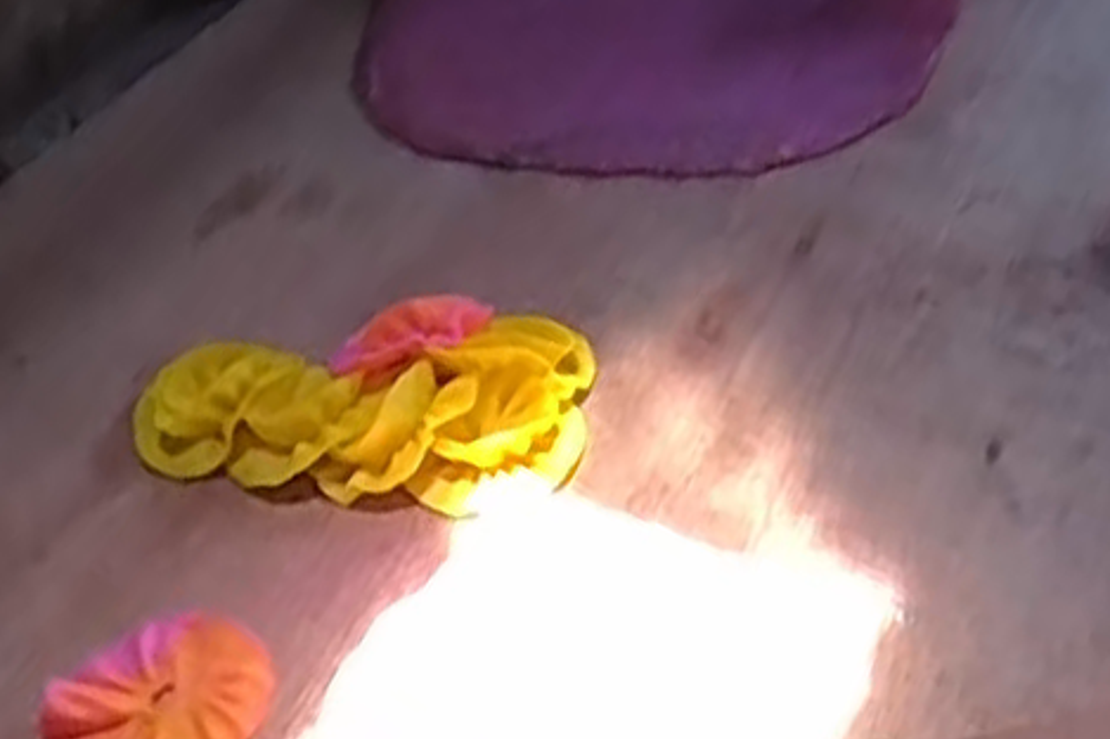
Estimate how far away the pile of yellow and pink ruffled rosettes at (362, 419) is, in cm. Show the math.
Opposite edges: (131, 437), (590, 390)
True span ≈ 18.5 cm
Apparent span = √((590 − 131)² + (437 − 390)²) = 461 px
Focal length ≈ 1460 px
Distance = focal length × true span ÷ apparent span = 1460 × 18.5 ÷ 461 = 58.6 cm
